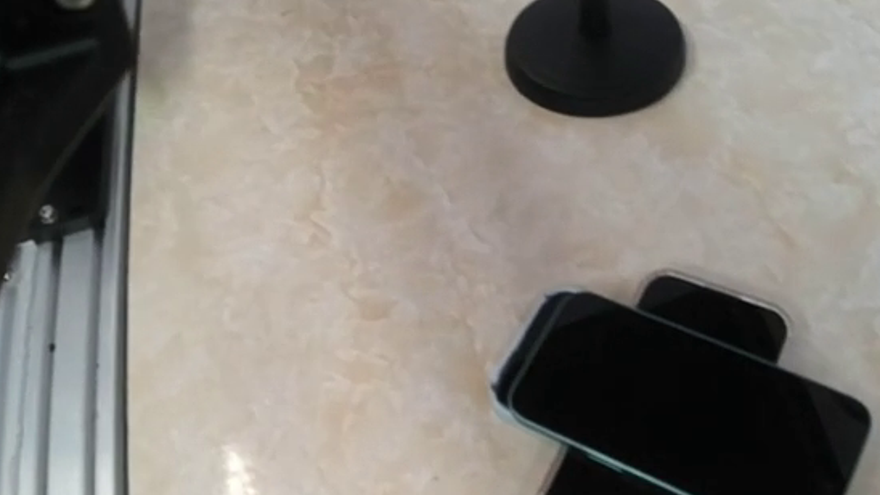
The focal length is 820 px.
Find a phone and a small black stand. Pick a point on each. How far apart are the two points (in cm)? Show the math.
Phone: pixel (747, 437), depth ≈ 32.3 cm
Small black stand: pixel (596, 47), depth ≈ 47.4 cm
Offset in the image plane ≈ 21.6 cm
Depth offset = 47.4 - 32.3 = 15.1 cm
Total distance = sqrt(offset in the image plane^2 + depth offset^2) = sqrt(21.6^2 + 15.1^2) = 26.4 cm
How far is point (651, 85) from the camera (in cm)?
46.0
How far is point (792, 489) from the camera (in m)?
0.308
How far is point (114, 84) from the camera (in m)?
0.127
